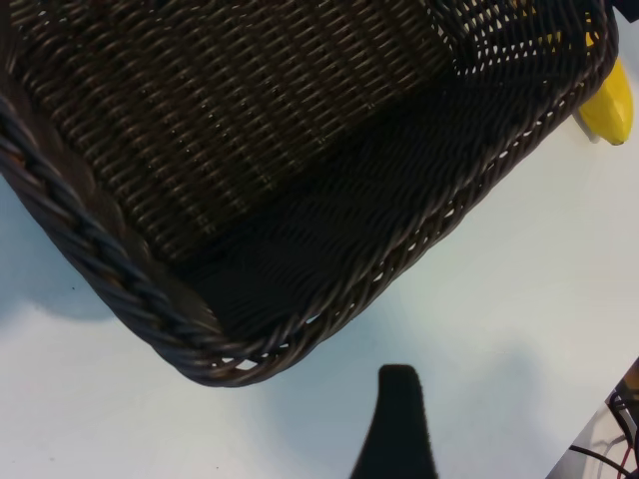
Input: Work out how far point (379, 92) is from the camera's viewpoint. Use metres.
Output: 0.312 m
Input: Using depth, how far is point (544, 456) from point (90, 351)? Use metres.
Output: 0.291 m
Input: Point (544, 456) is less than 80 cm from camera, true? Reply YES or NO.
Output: YES
